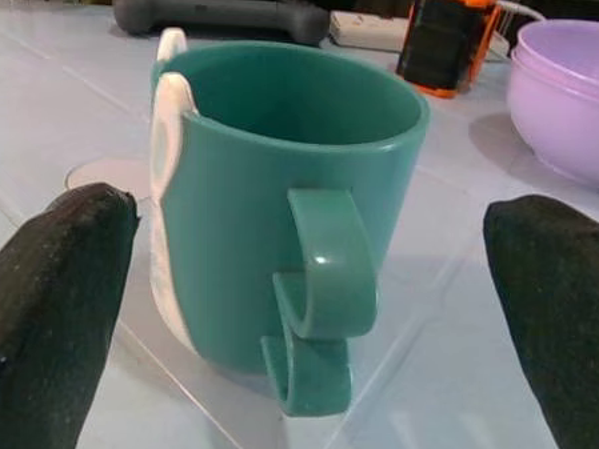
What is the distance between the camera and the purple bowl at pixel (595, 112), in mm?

317 millimetres

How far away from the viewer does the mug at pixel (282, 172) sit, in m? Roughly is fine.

0.13 metres

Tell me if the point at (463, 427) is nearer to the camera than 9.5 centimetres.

no

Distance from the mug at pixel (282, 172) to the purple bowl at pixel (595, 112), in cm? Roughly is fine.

26 centimetres

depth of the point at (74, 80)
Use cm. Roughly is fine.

39 centimetres

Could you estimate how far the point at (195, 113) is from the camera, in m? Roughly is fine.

0.13 metres

